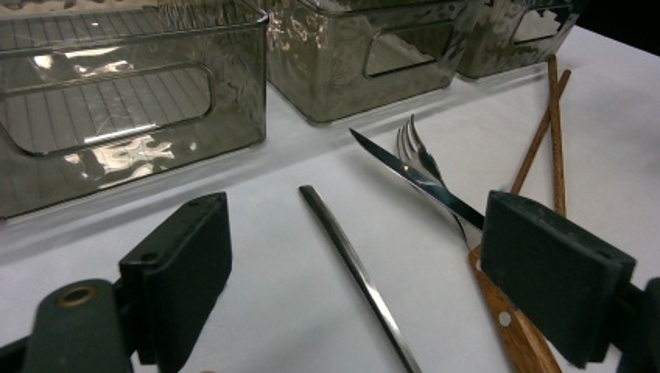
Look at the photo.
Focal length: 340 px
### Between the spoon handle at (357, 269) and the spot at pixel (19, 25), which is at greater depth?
The spot at pixel (19, 25).

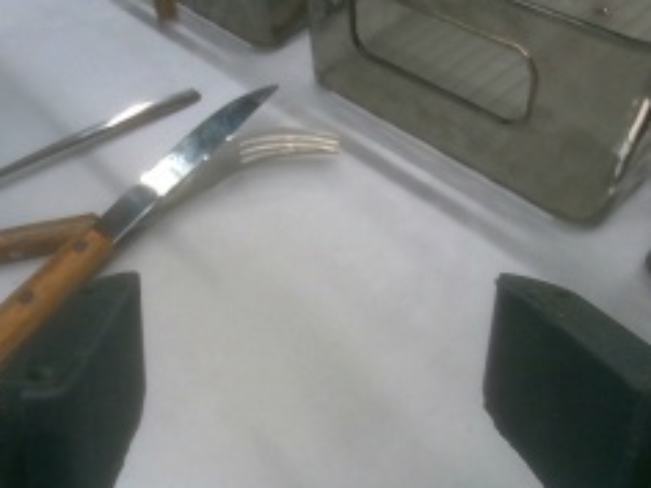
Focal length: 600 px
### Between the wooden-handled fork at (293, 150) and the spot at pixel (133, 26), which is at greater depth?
The spot at pixel (133, 26).

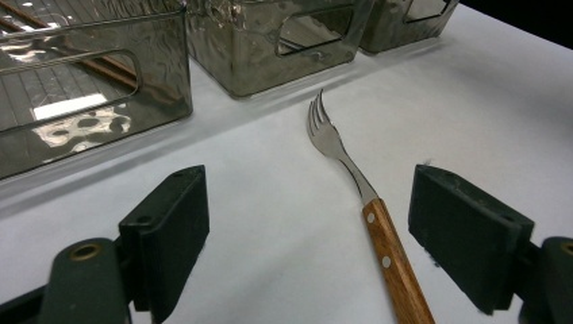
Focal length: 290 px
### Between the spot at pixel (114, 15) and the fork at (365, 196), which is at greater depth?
The spot at pixel (114, 15).

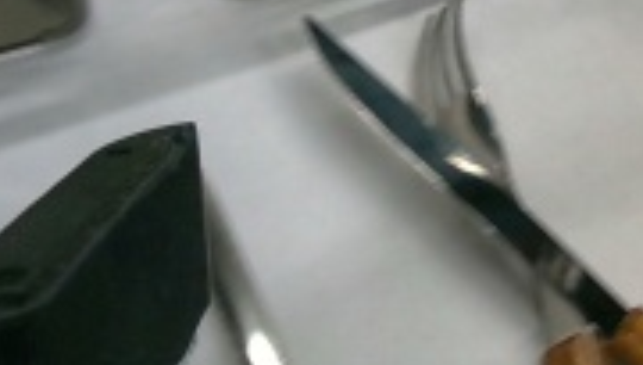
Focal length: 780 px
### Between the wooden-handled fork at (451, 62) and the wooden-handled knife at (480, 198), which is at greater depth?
The wooden-handled fork.

